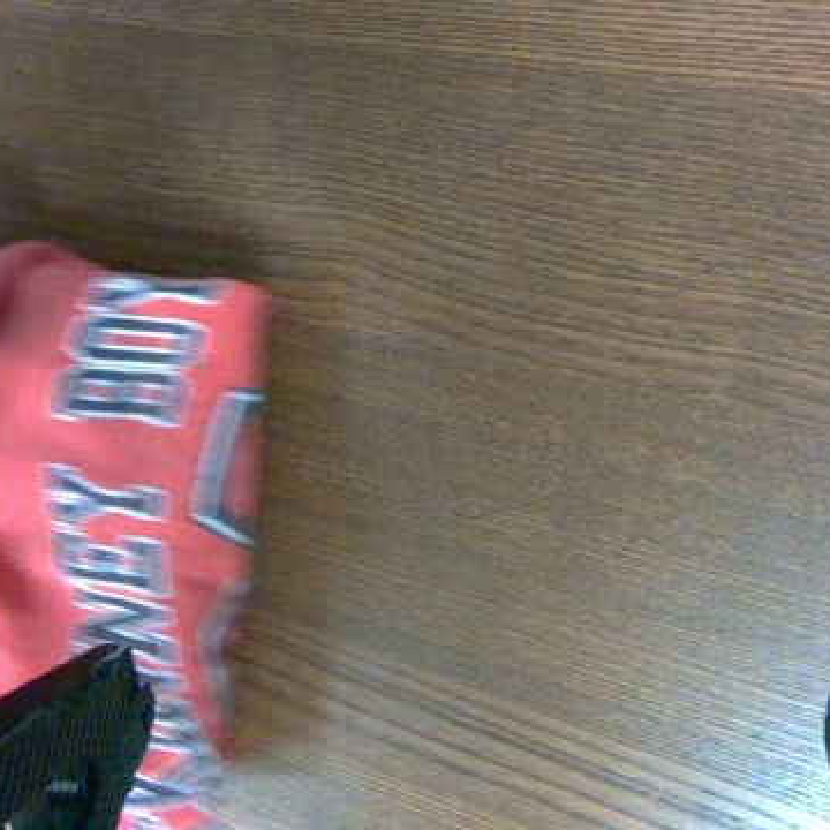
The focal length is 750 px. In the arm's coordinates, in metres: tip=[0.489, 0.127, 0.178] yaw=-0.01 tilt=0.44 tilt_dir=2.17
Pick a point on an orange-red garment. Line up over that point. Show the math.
Orange-red garment: pixel (44, 379)
Where the gripper would land: (620, 475)
Offset right in the image ≈ -0.216 m
Offset up in the image ≈ 0.033 m
Image right, in the arm's axes = (cos(yaw), sin(yaw)) = (cos(-0.01), sin(-0.01)) = (1.000, -0.010)
Image up, in the arm's axes = (-sin(yaw), cos(yaw)) = (0.010, 1.000)
Move = offset right × image right + offset up × image up = -0.216 × (1.000, -0.010) + 0.033 × (0.010, 1.000) = (-0.216, 0.035) m
Target = tip + move = (0.489, 0.127) + (-0.216, 0.035) = (0.273, 0.162) m
Distance to move = √((-0.216)² + 0.035²) = 0.219 m
Lined up before moving (within 0.02 m)? 0.219 ≥ 0.02, so no
